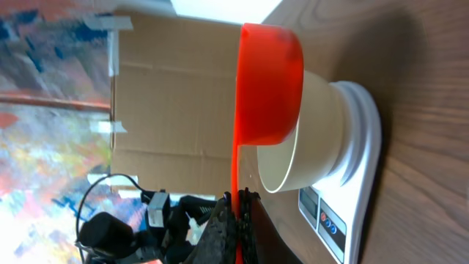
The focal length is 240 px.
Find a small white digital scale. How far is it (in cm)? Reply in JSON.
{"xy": [333, 201], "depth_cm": 30.4}
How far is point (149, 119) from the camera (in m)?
1.071
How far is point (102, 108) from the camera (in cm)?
105.8
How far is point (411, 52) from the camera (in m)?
0.232
